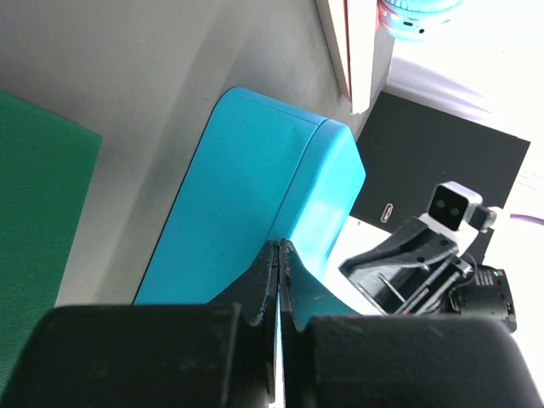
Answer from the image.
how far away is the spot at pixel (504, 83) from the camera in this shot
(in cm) 59.7 centimeters
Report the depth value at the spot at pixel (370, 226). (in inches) 27.4 inches
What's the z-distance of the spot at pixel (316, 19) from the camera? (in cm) 23.7 centimeters
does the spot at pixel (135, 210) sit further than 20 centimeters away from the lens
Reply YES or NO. NO
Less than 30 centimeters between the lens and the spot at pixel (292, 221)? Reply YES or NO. YES
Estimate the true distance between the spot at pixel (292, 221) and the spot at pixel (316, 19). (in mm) 167 millimeters
